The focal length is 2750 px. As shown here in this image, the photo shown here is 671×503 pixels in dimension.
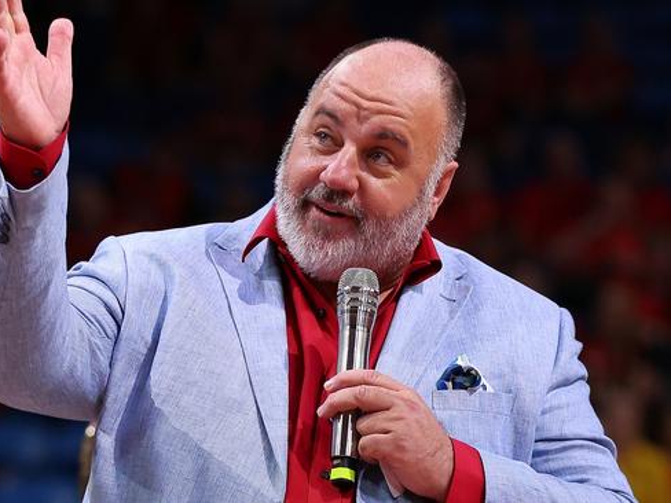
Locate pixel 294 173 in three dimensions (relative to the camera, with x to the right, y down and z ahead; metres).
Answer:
(-0.08, -0.15, 5.19)

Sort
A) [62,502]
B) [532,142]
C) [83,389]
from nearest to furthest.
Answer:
[83,389] → [62,502] → [532,142]

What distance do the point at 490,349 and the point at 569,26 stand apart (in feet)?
49.8

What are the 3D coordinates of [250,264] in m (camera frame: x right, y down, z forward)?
(-0.16, 0.02, 5.16)

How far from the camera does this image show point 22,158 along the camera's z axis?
4.07 metres

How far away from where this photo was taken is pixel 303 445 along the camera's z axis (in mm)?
4731

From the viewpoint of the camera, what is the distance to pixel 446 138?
5.51 metres

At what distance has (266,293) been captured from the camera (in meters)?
5.05

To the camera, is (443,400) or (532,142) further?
(532,142)

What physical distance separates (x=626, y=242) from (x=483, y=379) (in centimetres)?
1051

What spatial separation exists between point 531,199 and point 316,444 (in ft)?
38.3

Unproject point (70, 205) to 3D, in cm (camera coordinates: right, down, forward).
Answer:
(-153, -27, 1595)

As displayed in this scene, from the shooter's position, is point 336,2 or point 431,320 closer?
point 431,320

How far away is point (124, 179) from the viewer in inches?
657

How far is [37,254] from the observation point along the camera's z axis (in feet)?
13.4

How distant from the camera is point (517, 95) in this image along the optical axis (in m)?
18.1

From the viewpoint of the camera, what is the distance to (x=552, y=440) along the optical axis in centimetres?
500

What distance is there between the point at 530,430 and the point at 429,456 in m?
0.49

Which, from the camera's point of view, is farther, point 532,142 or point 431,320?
point 532,142

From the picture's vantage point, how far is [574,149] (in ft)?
54.7

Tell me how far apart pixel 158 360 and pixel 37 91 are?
71cm

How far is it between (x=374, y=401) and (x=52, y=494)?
353 inches

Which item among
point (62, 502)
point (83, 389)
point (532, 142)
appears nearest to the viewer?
point (83, 389)
